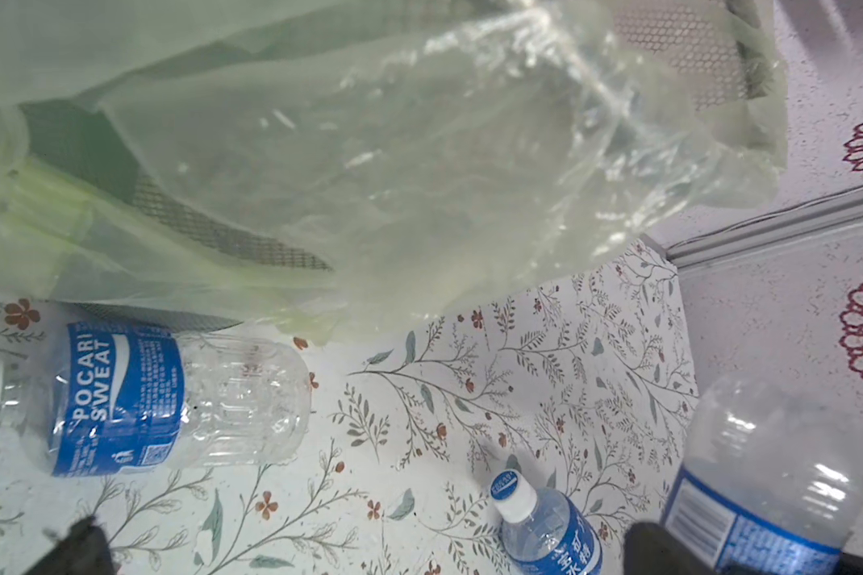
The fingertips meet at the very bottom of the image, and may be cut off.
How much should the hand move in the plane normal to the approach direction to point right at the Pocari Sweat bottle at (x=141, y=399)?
102 mm to the left, 71 mm down
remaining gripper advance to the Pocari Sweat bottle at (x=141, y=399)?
116 mm
